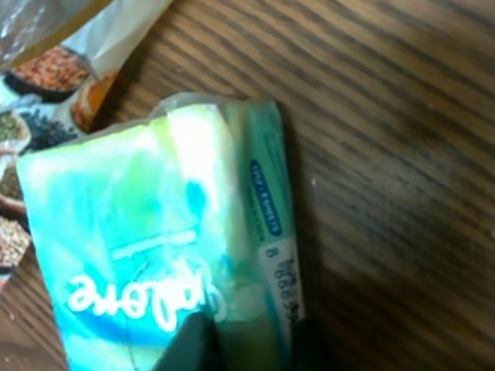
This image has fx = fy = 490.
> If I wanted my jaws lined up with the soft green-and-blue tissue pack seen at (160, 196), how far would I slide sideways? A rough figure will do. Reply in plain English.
Maybe 0.02 m left.
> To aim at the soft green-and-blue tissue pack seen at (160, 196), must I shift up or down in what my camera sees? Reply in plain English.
Shift up.
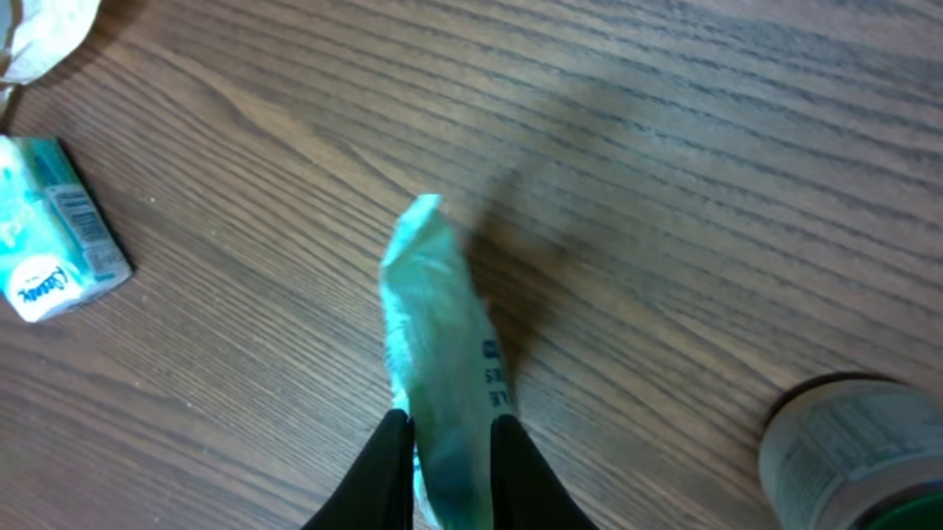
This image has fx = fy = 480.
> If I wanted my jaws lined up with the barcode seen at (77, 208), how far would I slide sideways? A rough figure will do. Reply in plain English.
Maybe 0.18 m left.
